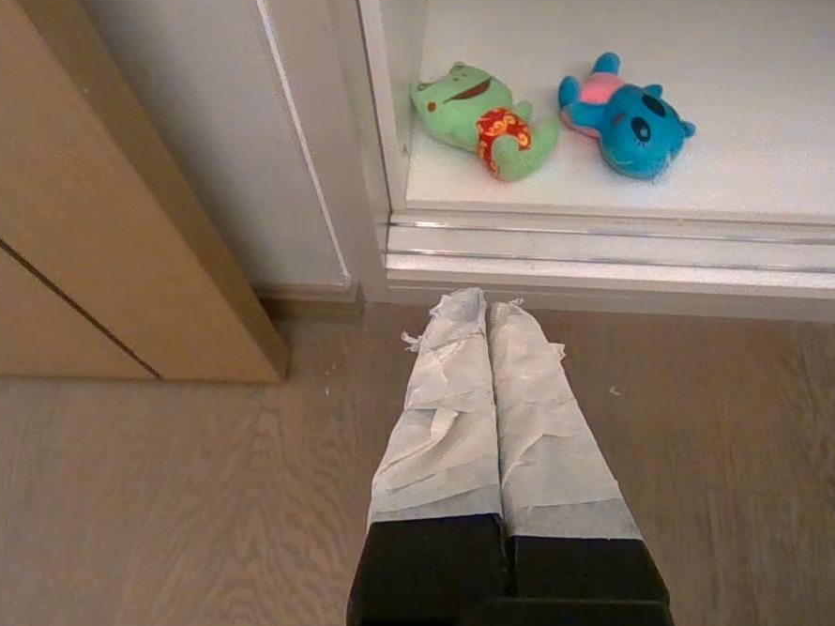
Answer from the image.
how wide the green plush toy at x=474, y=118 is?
around 10.0 cm

